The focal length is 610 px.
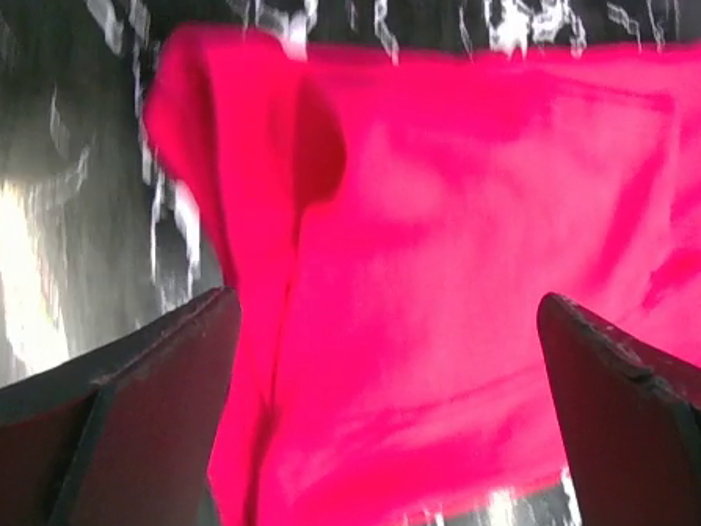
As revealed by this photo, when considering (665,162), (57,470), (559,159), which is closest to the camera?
(57,470)

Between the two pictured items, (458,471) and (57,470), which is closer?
(57,470)

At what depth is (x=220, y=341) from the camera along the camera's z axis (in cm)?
13.8

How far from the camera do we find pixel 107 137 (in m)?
0.224

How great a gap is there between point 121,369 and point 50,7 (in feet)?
0.537

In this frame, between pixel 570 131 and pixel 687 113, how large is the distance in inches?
3.02

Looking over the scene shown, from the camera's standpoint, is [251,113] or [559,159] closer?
[251,113]

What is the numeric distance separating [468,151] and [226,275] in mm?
113

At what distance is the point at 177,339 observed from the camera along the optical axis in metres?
0.113

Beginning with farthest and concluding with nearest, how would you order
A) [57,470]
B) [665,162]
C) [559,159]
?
[665,162], [559,159], [57,470]

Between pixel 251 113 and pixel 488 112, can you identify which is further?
pixel 488 112

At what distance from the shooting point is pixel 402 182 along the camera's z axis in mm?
251

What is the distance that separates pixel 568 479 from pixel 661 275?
129mm

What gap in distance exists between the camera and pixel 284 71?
0.219 m

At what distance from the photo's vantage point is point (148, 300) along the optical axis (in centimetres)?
24.5

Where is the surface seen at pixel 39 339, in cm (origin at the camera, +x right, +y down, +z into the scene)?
(-11.5, 2.8, 23.7)

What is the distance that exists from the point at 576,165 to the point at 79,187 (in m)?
0.210

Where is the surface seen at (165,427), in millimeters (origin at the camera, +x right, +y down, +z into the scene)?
(-31, 28, 107)

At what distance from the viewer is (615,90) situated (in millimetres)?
276

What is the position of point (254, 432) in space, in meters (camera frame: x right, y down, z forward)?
(-0.040, 0.071, 0.266)

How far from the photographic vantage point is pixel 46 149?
219 millimetres

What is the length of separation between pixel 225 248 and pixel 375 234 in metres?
0.061

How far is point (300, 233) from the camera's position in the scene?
0.243 metres
